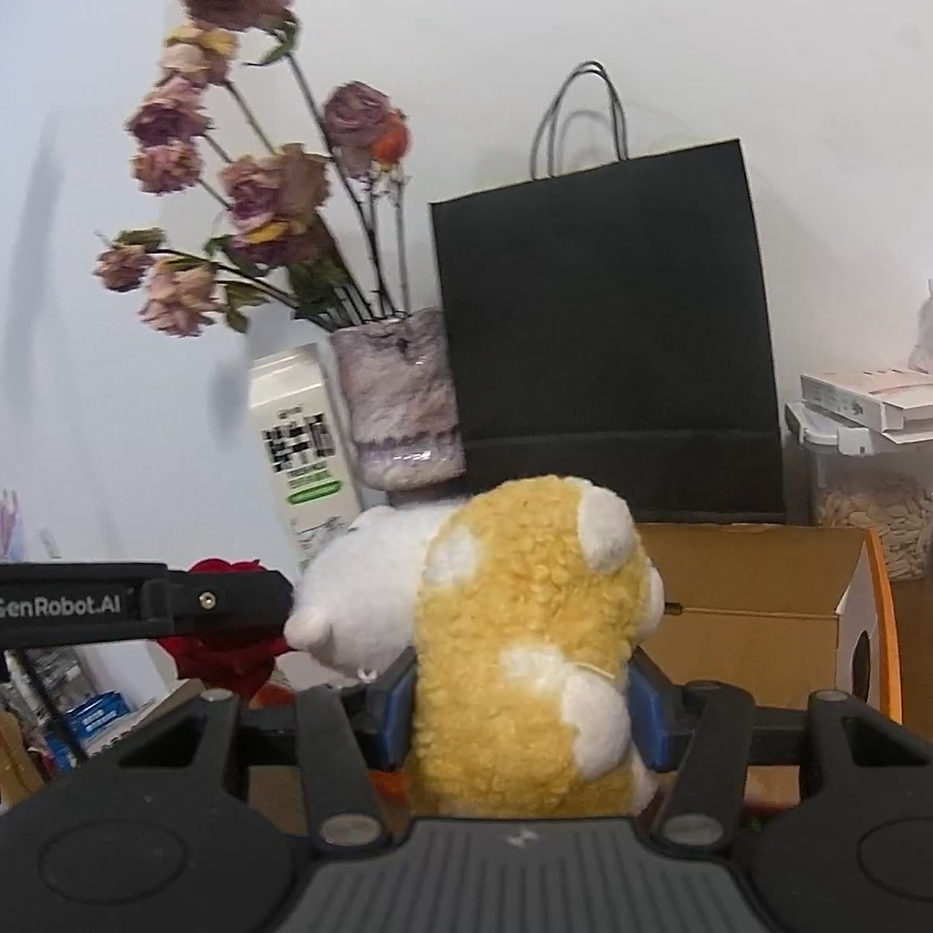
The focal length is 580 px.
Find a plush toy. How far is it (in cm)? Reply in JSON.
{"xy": [542, 587], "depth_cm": 11.5}
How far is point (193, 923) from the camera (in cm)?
3.6
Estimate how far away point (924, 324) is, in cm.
38.7
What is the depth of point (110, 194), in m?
0.643
